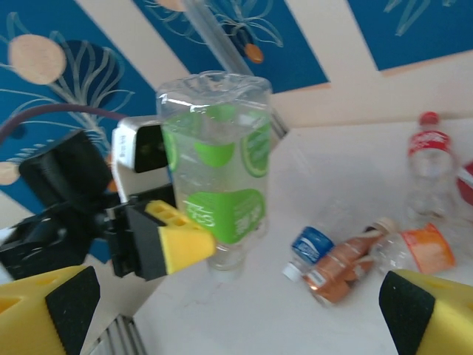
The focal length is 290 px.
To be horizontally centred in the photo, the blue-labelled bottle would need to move left.
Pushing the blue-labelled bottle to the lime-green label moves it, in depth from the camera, closer
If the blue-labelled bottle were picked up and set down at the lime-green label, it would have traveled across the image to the left.
